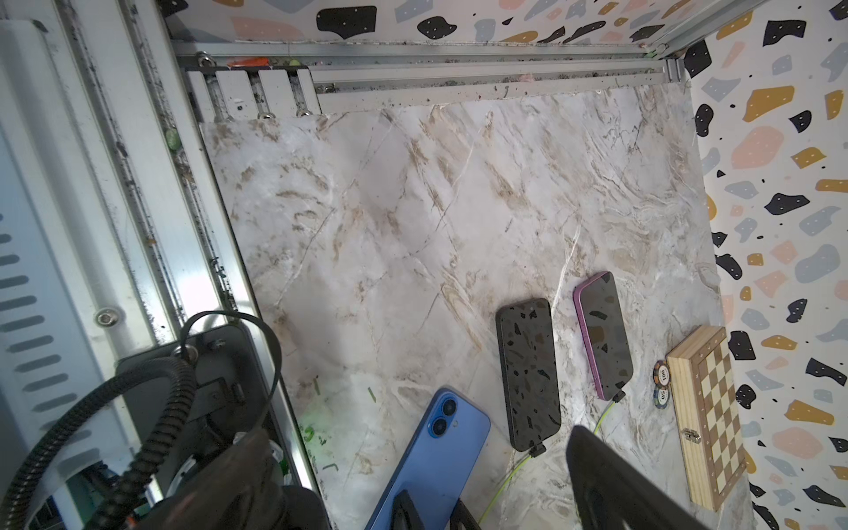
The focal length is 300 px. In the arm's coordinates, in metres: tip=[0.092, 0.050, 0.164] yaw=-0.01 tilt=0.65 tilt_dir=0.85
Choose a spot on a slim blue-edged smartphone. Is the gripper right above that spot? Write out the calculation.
Slim blue-edged smartphone: pixel (445, 446)
Going straight down, the gripper lands at: (331, 345)
Offset right in the image ≈ 0.099 m
Offset up in the image ≈ -0.093 m
Image right, in the arm's axes = (cos(yaw), sin(yaw)) = (cos(-0.01), sin(-0.01)) = (1.000, -0.010)
Image up, in the arm's axes = (-sin(yaw), cos(yaw)) = (0.010, 1.000)
Move = offset right × image right + offset up × image up = 0.099 × (1.000, -0.010) + (-0.093) × (0.010, 1.000) = (0.098, -0.094) m
Goal = tip + move = (0.092, 0.050) + (0.098, -0.094) = (0.190, -0.044) m
Distance to move = √(0.098² + (-0.094)²) = 0.136 m
Lined up (within 0.02 m)? 0.136 ≥ 0.02, so no
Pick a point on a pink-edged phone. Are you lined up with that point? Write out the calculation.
Pink-edged phone: pixel (596, 295)
Going straight down, the gripper lands at: (331, 345)
Offset right in the image ≈ 0.313 m
Offset up in the image ≈ 0.029 m
Image right, in the arm's axes = (cos(yaw), sin(yaw)) = (cos(-0.01), sin(-0.01)) = (1.000, -0.010)
Image up, in the arm's axes = (-sin(yaw), cos(yaw)) = (0.010, 1.000)
Move = offset right × image right + offset up × image up = 0.313 × (1.000, -0.010) + 0.029 × (0.010, 1.000) = (0.313, 0.026) m
Goal = tip + move = (0.092, 0.050) + (0.313, 0.026) = (0.405, 0.076) m
Distance to move = √(0.313² + 0.026²) = 0.314 m
Lined up (within 0.02 m)? 0.314 ≥ 0.02, so no
